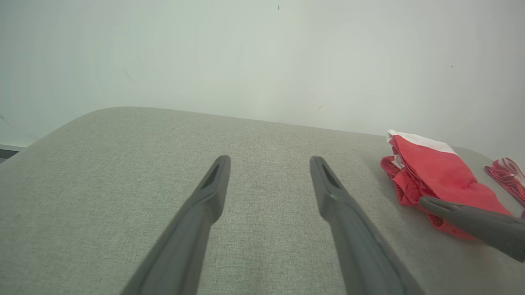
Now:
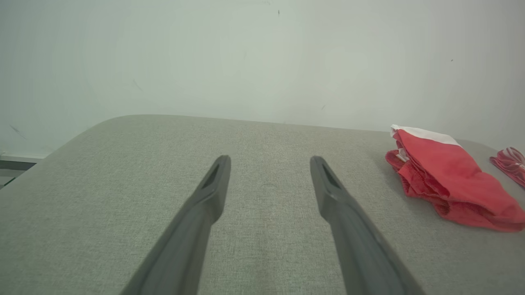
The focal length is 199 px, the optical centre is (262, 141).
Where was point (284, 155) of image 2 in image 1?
[276, 157]
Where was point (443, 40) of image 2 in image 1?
[444, 46]
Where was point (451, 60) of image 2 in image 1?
[450, 66]
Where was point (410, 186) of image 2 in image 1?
[404, 194]
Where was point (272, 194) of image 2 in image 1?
[261, 198]
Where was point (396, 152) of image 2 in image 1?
[391, 158]
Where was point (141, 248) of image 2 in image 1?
[115, 252]
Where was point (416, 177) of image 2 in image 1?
[411, 185]
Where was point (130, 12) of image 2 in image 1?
[124, 0]
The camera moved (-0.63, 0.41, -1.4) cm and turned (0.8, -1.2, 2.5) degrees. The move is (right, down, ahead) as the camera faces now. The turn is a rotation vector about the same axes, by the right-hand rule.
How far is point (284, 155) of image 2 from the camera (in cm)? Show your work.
Match in image 1: (276, 157)
Lens distortion: small
With the camera's turn undone = (276, 157) rotated by (-0.8, 1.2, -2.5) degrees = (281, 159)
Shift in y = 159 - 155 = 4 px, too small to triangulate
Depth ≈ 33.4 cm
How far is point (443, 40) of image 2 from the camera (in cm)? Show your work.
Match in image 1: (444, 46)
Lens distortion: too large to triangulate
Depth ≈ 57.0 cm
